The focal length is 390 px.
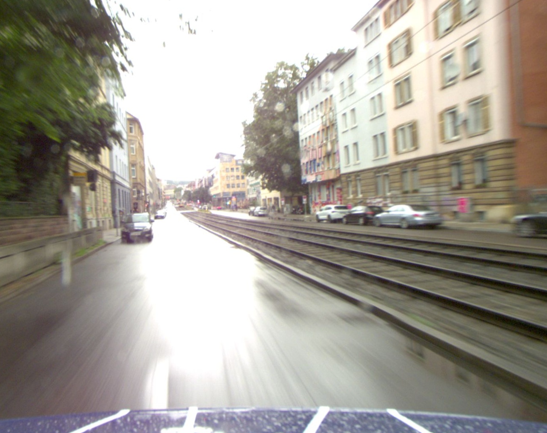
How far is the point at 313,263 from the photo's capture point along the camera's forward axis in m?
9.69

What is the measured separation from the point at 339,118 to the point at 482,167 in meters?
18.4

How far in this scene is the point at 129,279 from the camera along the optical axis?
9.23 meters

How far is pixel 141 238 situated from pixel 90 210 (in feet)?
22.7

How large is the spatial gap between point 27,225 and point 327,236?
1155 centimetres

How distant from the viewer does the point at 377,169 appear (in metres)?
35.2

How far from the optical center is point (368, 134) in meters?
35.9

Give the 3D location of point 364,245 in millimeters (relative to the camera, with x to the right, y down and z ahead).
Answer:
(2654, 897, 13024)

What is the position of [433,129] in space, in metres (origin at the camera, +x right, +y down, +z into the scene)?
(9.91, -5.66, 27.99)

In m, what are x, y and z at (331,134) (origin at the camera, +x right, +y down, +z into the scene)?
(5.99, -9.41, 46.69)

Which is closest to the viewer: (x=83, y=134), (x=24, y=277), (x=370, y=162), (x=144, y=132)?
(x=24, y=277)

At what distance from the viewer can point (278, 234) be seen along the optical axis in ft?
60.5

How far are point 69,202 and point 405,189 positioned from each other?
23.8 metres

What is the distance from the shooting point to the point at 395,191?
107ft

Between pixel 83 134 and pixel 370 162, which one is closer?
pixel 83 134

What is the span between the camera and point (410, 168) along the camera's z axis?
3102 cm

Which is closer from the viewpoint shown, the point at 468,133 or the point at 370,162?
the point at 468,133

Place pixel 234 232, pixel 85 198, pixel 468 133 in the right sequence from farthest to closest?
1. pixel 468 133
2. pixel 85 198
3. pixel 234 232

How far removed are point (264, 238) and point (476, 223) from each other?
12.1m

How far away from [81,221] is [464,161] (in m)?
23.5

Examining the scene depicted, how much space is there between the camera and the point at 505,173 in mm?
23175

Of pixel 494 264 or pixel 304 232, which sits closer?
pixel 494 264

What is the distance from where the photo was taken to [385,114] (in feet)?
109
